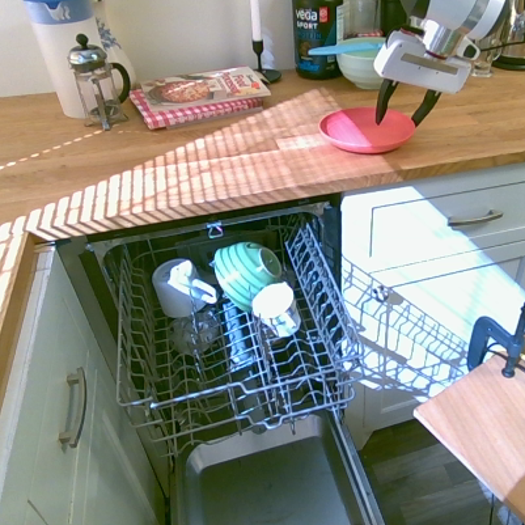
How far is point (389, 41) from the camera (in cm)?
91.7
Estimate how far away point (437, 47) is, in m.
0.92
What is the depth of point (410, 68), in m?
0.96
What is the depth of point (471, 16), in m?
0.81
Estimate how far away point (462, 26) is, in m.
0.82
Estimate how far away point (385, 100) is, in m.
0.99
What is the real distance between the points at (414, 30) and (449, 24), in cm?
10.8
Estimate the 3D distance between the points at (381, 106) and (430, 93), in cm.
10.5
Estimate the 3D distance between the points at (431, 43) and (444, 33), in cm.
2.8
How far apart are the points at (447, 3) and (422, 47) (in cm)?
14.5
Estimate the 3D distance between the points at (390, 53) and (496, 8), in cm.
19.5
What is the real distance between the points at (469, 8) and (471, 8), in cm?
0.4
